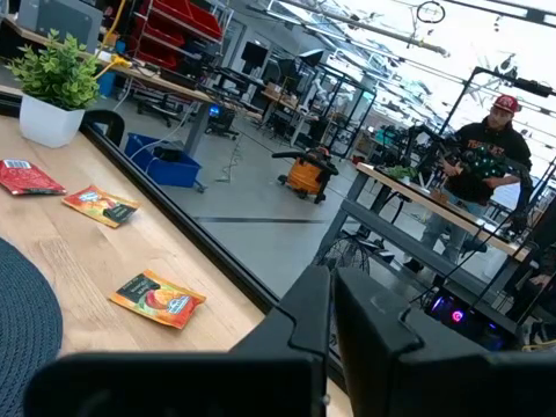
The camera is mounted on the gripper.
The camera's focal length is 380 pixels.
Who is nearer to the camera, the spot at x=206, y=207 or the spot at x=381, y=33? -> The spot at x=206, y=207, by the look of it.
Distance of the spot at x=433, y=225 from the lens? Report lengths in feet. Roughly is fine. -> Roughly 9 feet.
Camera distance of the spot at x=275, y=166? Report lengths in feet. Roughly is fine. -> 16 feet or so.
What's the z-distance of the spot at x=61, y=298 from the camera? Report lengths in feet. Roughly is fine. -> Close to 1 foot.
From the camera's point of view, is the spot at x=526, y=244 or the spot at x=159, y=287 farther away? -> The spot at x=526, y=244 lies farther out.
